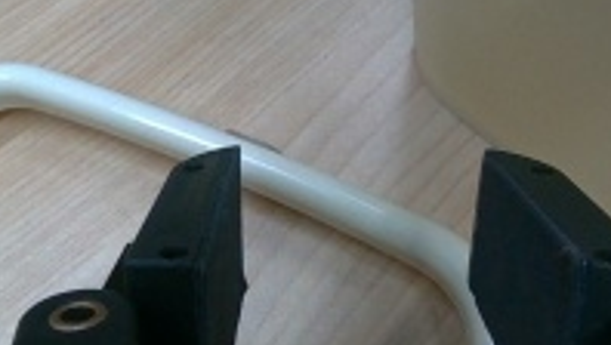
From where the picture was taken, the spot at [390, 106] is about 17.1 centimeters away.
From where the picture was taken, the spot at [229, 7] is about 18.9 centimeters away.
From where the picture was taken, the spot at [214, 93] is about 17.8 centimeters away.
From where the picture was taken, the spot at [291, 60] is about 18.0 centimeters away.
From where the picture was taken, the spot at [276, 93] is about 17.6 centimeters away.
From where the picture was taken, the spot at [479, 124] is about 16.1 centimeters away.
